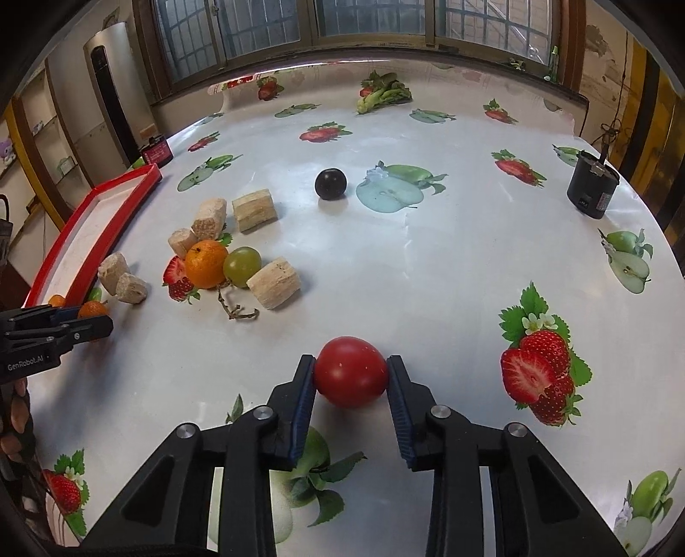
How far is the dark plum from me, looking through this camera, in cm? 20.6 cm
which is deeper the red tomato or the green grape the green grape
The red tomato less wide than 7 cm? yep
The dried stem is how far from the camera, in cm? 16.1 cm
